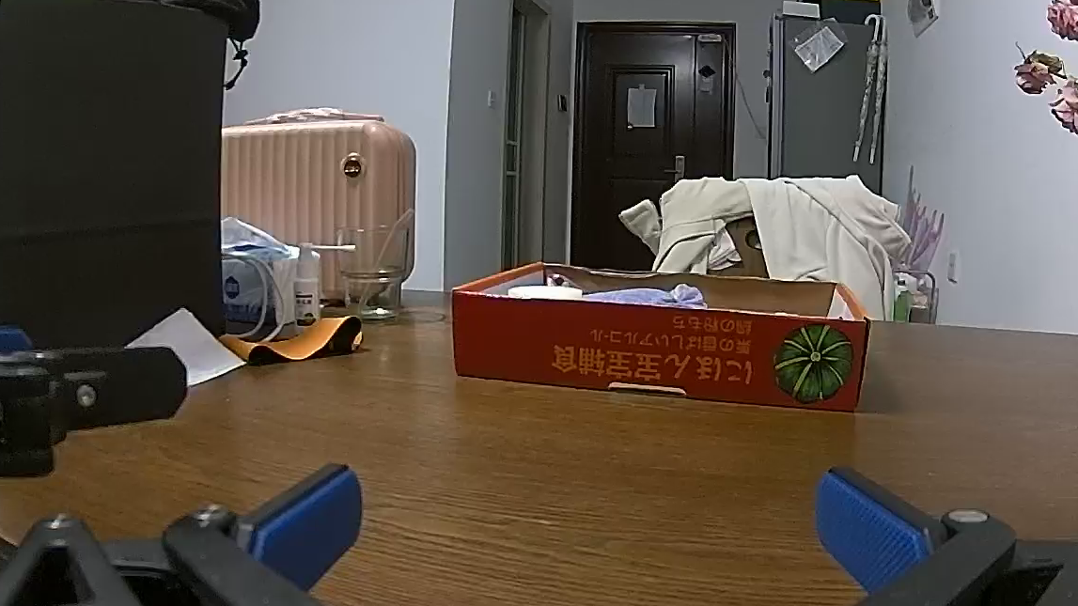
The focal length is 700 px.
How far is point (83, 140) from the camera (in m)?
0.444
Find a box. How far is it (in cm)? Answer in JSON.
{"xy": [769, 343], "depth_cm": 50.1}
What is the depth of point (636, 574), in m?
0.278
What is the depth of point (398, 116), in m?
3.048
